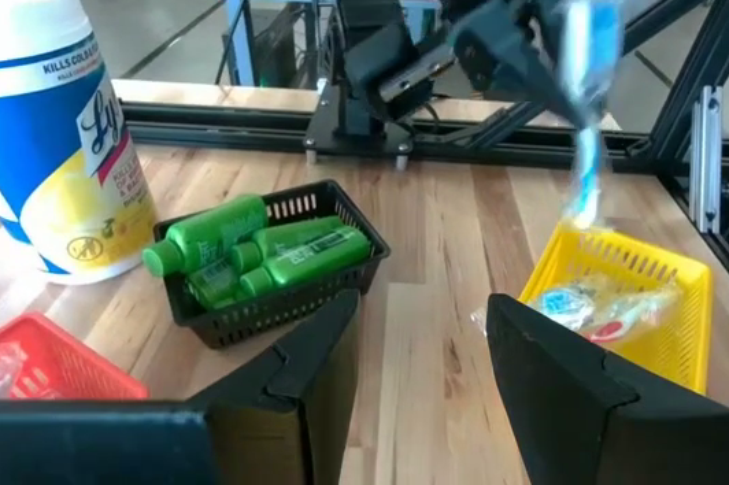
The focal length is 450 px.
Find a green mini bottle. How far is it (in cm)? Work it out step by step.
Pixel: (204, 236)
Endpoints: (145, 264), (265, 211)
Size in pixels = sqrt((265 - 145)^2 + (264 - 211)^2) = 131 px
True size: about 9.5 cm
Depth = focal length * true size / size in pixels = 450 * 9.5 / 131 = 32.6 cm
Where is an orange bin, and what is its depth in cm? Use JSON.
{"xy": [67, 373], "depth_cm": 28.5}
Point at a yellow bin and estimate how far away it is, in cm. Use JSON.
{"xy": [581, 252], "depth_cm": 37.2}
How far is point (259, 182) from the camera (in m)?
0.489
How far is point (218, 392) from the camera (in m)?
0.061
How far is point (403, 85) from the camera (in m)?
0.261
